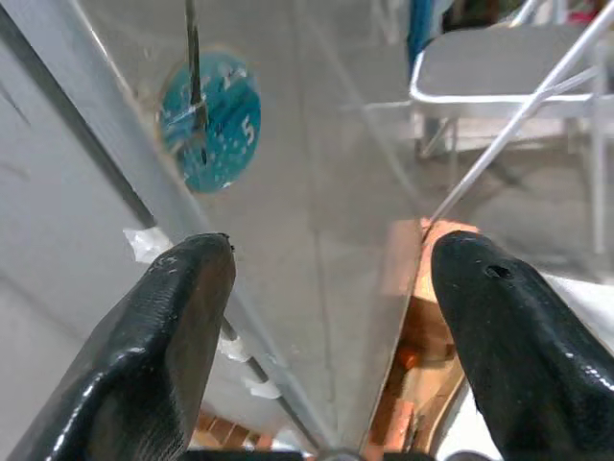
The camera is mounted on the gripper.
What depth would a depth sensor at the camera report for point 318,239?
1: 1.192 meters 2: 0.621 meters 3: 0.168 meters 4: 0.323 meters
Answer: 4: 0.323 meters
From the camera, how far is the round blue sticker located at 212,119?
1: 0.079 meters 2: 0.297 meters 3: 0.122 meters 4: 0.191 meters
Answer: 4: 0.191 meters
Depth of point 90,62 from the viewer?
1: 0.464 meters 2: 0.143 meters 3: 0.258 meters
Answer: 2: 0.143 meters
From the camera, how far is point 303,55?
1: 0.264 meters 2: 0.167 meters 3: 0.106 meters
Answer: 1: 0.264 meters
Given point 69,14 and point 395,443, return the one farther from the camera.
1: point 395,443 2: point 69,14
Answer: 1: point 395,443
